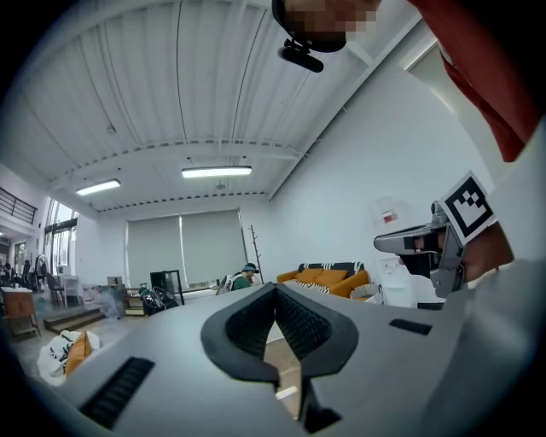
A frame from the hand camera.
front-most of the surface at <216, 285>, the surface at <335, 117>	surface at <335, 117>
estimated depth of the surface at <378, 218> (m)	1.07
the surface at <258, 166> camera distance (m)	2.51
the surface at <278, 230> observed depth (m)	3.70
